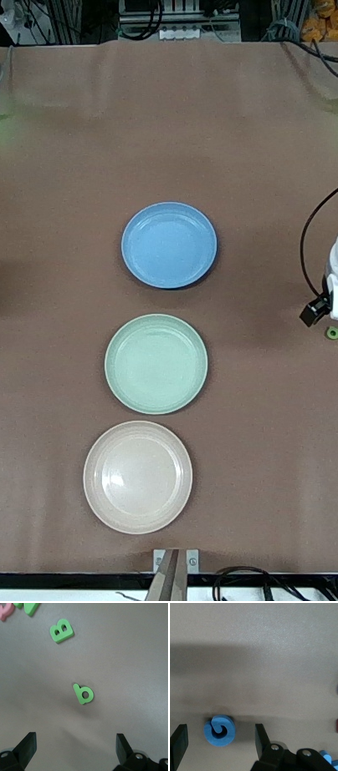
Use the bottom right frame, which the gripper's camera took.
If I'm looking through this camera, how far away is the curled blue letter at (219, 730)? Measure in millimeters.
164 mm.
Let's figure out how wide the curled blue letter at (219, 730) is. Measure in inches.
1.2 in.
